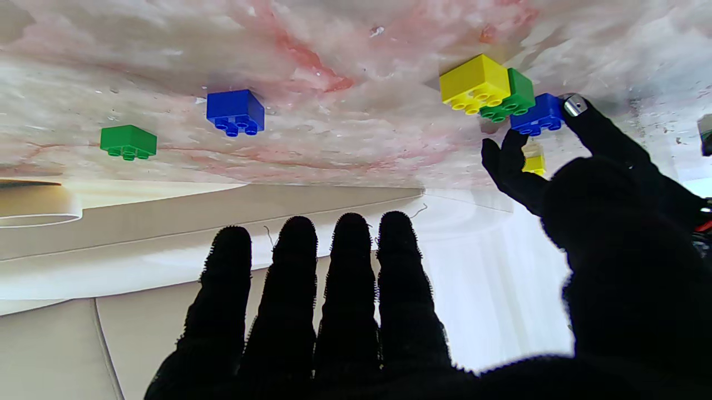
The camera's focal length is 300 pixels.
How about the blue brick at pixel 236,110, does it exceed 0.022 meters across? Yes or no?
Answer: yes
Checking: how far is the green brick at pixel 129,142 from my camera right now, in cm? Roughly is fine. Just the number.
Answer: 27
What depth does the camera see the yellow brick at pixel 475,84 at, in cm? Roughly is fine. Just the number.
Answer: 19
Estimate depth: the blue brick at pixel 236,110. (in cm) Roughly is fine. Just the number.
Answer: 21
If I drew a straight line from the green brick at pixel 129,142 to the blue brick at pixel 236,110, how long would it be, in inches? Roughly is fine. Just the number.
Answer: 5
